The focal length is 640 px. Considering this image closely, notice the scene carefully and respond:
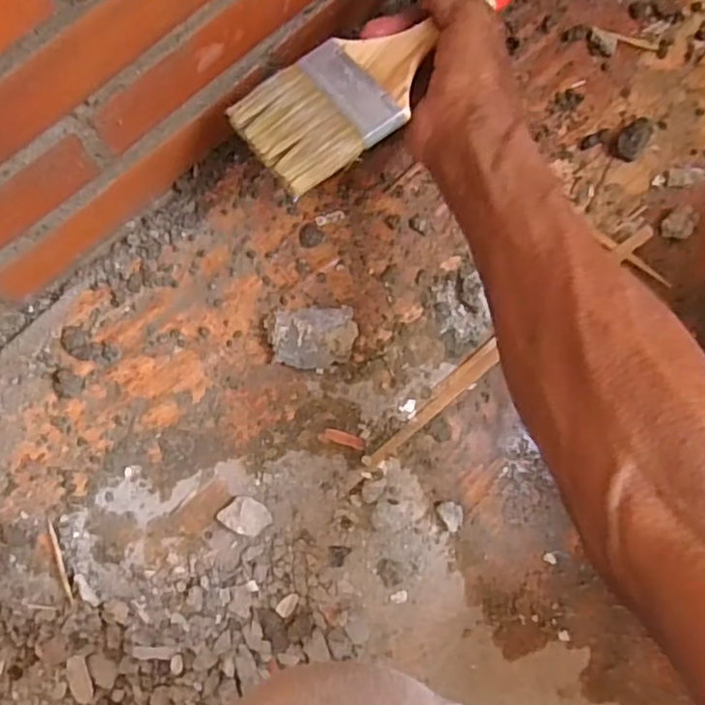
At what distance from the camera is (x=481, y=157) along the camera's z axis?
1.221 ft

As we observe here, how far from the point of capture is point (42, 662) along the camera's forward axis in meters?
0.413

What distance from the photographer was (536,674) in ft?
1.545

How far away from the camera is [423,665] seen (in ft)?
1.516

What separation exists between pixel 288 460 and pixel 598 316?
244 mm

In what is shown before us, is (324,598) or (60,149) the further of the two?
(324,598)

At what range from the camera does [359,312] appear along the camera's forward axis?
0.482 m

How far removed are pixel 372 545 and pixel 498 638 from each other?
114 mm

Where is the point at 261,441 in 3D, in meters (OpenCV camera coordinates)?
(-0.069, 0.066, 0.464)

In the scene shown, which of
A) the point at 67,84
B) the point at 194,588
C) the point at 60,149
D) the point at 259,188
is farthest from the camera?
the point at 259,188

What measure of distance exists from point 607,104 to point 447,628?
41.3 centimetres

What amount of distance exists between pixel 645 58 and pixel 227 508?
1.530ft

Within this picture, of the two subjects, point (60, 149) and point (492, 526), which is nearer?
point (60, 149)

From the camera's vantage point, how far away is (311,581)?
45.4 centimetres

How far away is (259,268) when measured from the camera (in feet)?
1.564

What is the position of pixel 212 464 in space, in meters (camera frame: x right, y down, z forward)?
(-0.105, 0.083, 0.459)

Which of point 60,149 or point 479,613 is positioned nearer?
point 60,149

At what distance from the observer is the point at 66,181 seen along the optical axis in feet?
1.237

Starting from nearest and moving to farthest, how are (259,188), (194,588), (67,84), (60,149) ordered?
1. (67,84)
2. (60,149)
3. (194,588)
4. (259,188)

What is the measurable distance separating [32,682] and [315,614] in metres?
0.206

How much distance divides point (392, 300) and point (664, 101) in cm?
26.2

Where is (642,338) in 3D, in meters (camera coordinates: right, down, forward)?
(0.124, -0.005, 0.292)

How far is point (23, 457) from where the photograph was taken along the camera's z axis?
1.450 ft
